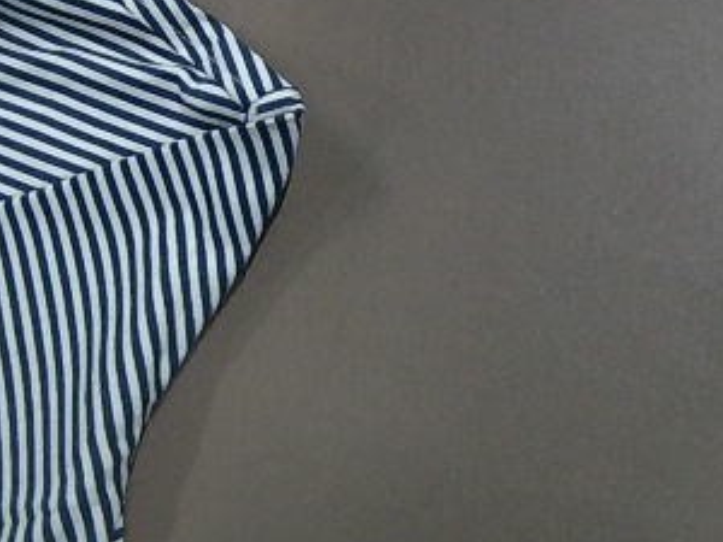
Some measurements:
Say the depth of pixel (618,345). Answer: 14 inches
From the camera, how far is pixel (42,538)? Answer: 14 inches
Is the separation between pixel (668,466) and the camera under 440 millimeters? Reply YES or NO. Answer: YES
